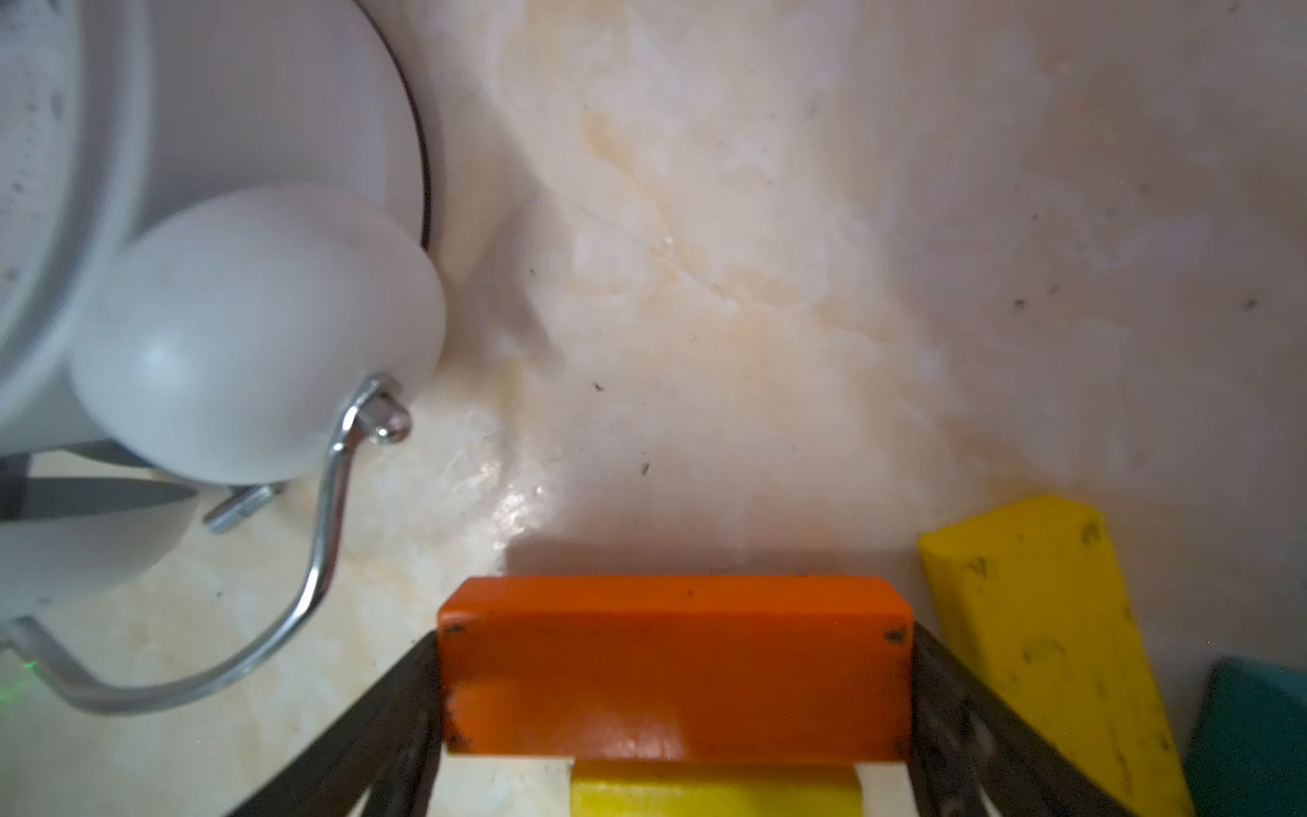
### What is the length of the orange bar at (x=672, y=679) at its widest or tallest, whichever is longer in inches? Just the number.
3.4

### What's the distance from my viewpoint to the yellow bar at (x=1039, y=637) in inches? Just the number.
3.4

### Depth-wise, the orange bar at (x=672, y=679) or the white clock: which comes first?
white clock

